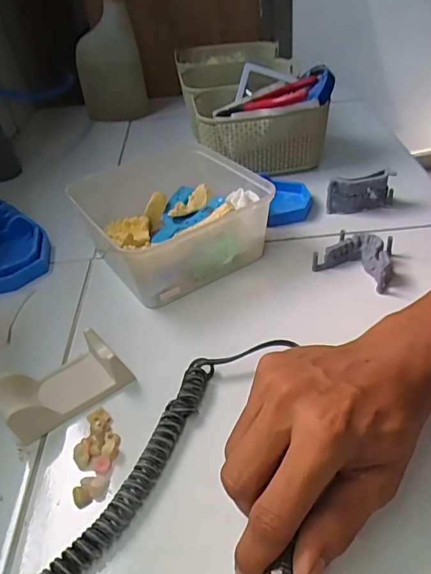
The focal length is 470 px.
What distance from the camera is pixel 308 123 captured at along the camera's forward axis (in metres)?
0.559

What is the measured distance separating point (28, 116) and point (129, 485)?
684 mm

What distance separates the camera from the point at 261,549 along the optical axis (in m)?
0.221

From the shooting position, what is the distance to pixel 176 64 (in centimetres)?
72.2

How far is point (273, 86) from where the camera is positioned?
59.9cm

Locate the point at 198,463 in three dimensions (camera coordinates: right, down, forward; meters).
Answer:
(-0.011, 0.116, 0.306)

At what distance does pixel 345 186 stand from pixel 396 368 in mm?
283

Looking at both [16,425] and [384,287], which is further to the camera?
[384,287]

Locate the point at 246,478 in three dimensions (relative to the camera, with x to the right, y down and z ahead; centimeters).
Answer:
(1.6, 10.0, 24.3)

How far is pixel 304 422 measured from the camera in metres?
0.232

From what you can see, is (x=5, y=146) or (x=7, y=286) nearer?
(x=7, y=286)

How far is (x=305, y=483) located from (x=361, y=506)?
0.038 metres

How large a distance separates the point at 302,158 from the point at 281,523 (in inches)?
18.47

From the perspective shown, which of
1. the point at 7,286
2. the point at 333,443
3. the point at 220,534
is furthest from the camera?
the point at 7,286

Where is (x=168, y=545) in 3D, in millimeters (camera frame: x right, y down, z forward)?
(-27, 150, 271)

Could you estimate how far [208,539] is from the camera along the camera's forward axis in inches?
10.55

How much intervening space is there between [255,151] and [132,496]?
420mm

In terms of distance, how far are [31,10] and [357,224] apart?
2.048 feet

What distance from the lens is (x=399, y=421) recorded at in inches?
9.42

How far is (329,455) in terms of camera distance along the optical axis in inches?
8.72

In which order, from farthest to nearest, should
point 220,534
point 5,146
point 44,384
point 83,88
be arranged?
point 83,88
point 5,146
point 44,384
point 220,534

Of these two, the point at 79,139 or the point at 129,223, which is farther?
the point at 79,139

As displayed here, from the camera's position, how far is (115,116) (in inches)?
30.67
